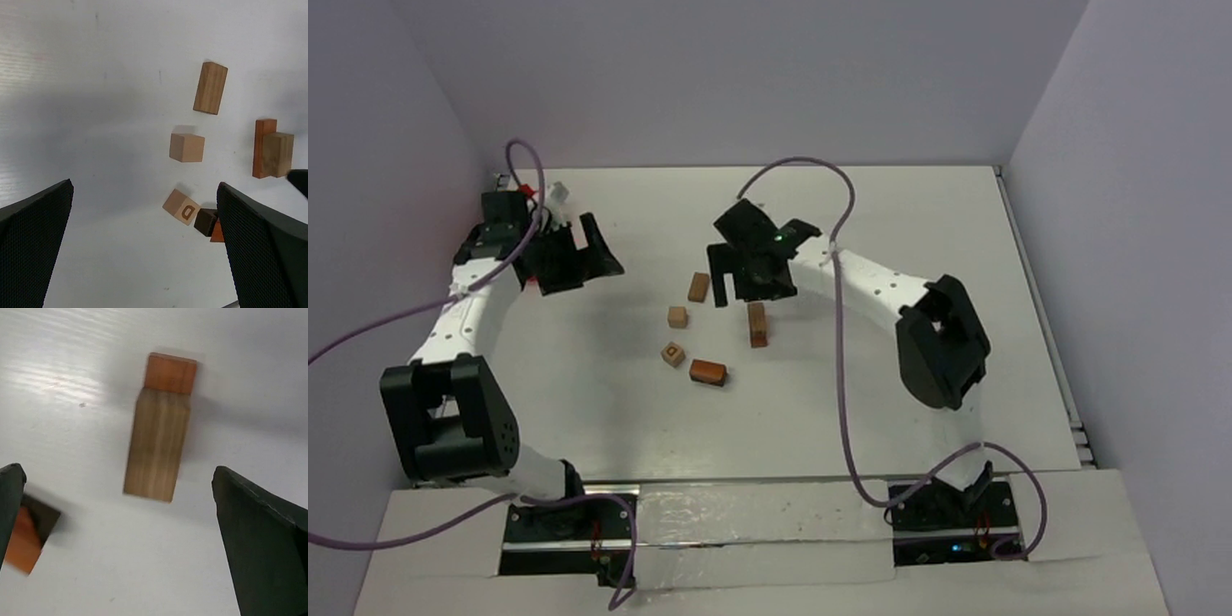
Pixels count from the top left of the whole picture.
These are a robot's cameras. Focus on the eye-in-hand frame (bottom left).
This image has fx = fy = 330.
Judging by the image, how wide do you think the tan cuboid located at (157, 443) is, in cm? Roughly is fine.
about 3cm
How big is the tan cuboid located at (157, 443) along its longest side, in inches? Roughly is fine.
about 3in
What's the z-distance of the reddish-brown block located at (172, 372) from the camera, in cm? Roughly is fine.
about 20cm
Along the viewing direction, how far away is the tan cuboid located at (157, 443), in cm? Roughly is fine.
about 18cm
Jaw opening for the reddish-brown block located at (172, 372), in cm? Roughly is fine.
about 2cm
